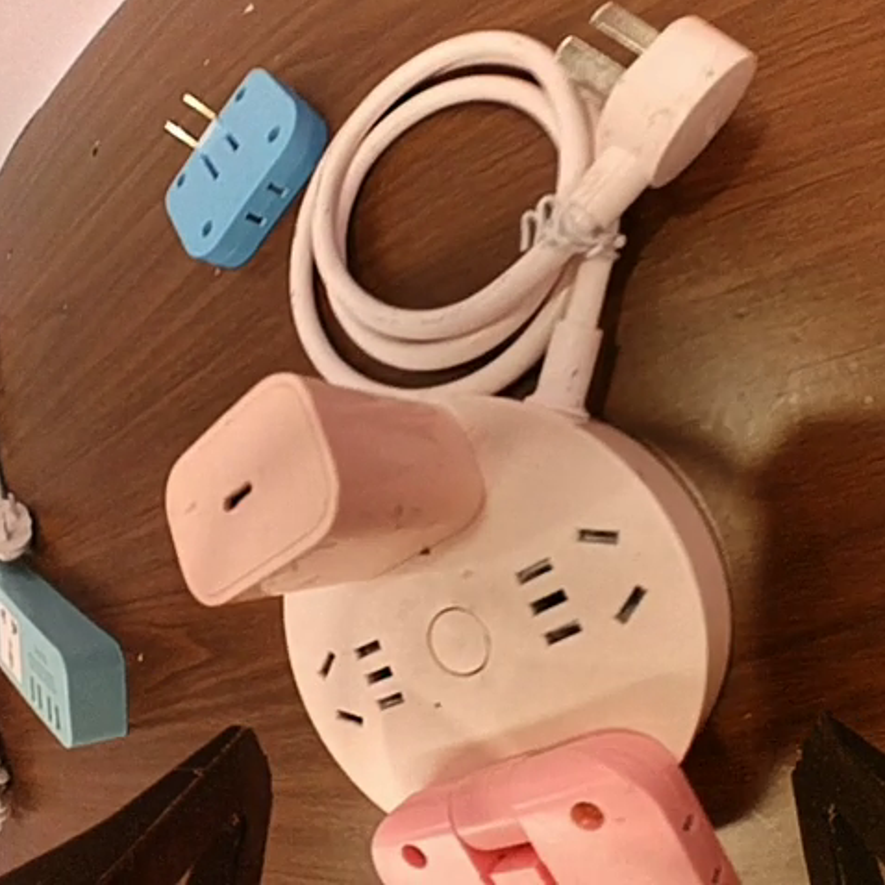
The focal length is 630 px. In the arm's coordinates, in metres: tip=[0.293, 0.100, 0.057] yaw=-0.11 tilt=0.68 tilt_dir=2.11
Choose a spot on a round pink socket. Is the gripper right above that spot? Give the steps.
Round pink socket: pixel (515, 628)
Going straight down, the gripper lands at: (544, 764)
Error right in the image ≈ -0.010 m
Error up in the image ≈ 0.021 m
Image right, in the arm's axes = (cos(yaw), sin(yaw)) = (cos(-0.11), sin(-0.11)) = (0.994, -0.110)
Image up, in the arm's axes = (-sin(yaw), cos(yaw)) = (0.110, 0.994)
Move = error right × image right + error up × image up = -0.010 × (0.994, -0.110) + 0.021 × (0.110, 0.994) = (-0.008, 0.022) m
New position = tip + move = (0.293, 0.100) + (-0.008, 0.022) = (0.285, 0.122) m
Length of the move = √((-0.008)² + 0.022²) = 0.023 m
Lined up (within 0.02 m)? 0.023 ≥ 0.02, so no
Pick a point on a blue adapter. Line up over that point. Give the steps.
Blue adapter: pixel (239, 167)
Going straight down, the gripper lands at: (544, 764)
Error right in the image ≈ -0.118 m
Error up in the image ≈ 0.157 m
Image right, in the arm's axes = (cos(yaw), sin(yaw)) = (cos(-0.11), sin(-0.11)) = (0.994, -0.110)
Image up, in the arm's axes = (-sin(yaw), cos(yaw)) = (0.110, 0.994)
Move = error right × image right + error up × image up = -0.118 × (0.994, -0.110) + 0.157 × (0.110, 0.994) = (-0.100, 0.169) m
New position = tip + move = (0.293, 0.100) + (-0.100, 0.169) = (0.193, 0.269) m
Length of the move = √((-0.100)² + 0.169²) = 0.196 m
Already lined up (within 0.02 m)? 0.196 ≥ 0.02, so no
